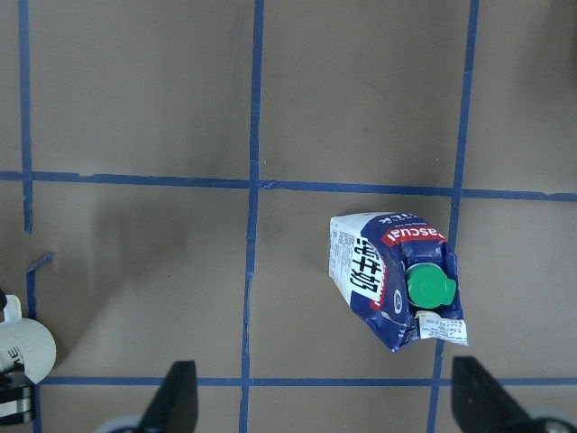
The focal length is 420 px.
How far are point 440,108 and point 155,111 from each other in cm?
31.9

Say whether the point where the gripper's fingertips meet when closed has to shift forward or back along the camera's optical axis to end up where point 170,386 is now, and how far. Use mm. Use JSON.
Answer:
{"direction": "back", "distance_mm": 34}

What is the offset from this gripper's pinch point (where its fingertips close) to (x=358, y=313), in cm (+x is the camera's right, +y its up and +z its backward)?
(4.8, -2.7, -20.8)

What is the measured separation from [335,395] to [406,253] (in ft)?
0.93

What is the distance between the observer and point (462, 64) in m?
0.47

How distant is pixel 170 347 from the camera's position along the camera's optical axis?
49.6 cm

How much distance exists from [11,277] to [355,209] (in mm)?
399

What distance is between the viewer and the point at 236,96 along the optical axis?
1.512ft

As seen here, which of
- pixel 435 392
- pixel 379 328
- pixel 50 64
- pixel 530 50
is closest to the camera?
pixel 379 328

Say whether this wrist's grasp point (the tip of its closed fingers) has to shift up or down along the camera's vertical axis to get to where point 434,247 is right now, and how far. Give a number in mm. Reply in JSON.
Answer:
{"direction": "up", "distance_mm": 34}

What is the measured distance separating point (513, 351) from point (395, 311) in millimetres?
308

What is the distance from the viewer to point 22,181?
45.7 cm

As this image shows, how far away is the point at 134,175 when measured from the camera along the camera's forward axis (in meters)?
0.47

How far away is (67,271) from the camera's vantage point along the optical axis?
475 millimetres

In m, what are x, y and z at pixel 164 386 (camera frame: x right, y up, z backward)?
(-0.038, -0.051, -0.126)

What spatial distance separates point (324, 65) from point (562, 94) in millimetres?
282

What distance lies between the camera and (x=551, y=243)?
513 millimetres

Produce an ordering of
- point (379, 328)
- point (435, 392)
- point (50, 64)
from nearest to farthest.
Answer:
1. point (379, 328)
2. point (50, 64)
3. point (435, 392)

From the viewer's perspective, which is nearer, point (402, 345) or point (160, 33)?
point (402, 345)

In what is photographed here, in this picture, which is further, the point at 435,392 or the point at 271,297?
the point at 435,392

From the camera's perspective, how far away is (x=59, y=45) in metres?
0.44

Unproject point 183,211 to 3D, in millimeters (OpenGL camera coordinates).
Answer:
(-121, 6, -475)

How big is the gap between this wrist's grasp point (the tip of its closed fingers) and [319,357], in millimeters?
370

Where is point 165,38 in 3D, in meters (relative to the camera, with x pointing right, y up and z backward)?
(-0.133, 0.190, -0.447)

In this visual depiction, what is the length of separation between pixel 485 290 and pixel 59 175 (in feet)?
1.69

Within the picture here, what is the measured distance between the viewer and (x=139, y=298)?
0.48 m

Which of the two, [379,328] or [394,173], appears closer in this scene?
[379,328]
